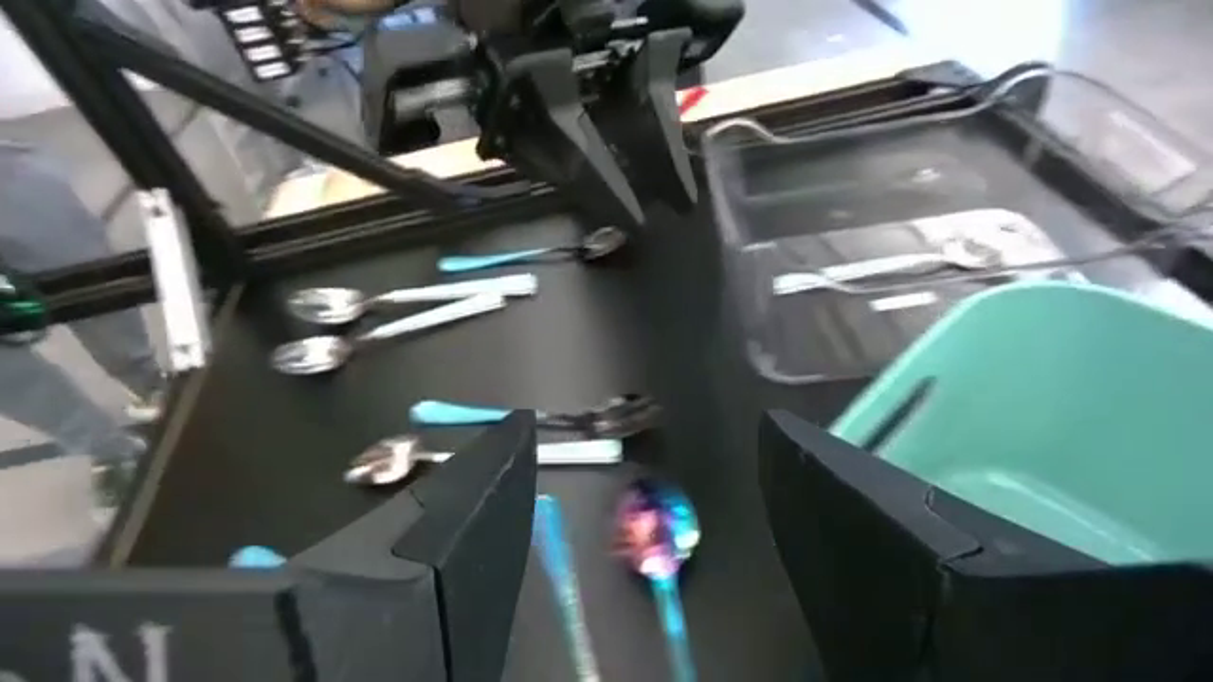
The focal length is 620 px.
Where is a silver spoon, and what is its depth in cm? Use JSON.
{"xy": [309, 357], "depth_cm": 48.1}
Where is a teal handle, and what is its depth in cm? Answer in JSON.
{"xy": [457, 264], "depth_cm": 54.1}
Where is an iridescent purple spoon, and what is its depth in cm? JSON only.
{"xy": [654, 521], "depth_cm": 33.2}
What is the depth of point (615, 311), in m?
0.469
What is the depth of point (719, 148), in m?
0.431
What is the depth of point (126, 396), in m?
0.499
